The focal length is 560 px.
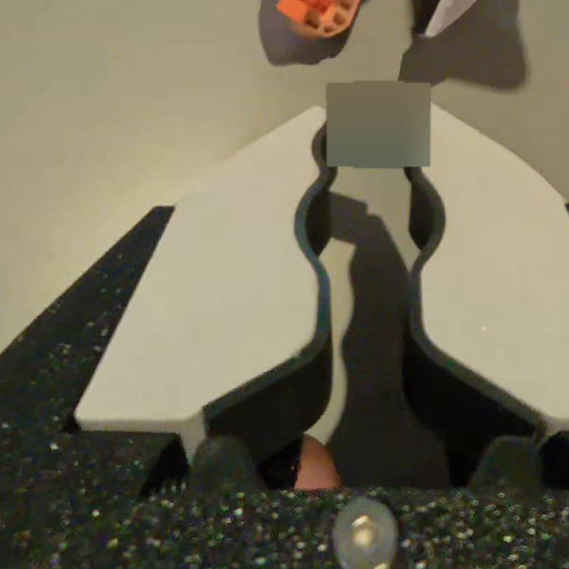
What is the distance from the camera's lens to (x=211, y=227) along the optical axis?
93 mm

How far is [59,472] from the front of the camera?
0.07m

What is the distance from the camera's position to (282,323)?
0.258ft

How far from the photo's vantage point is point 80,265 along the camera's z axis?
0.523 ft

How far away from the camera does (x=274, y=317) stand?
0.08 m

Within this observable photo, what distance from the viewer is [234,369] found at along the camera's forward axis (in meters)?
0.07

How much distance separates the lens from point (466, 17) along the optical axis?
20.2cm

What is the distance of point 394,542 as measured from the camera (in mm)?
56

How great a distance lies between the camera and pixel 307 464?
0.15 m
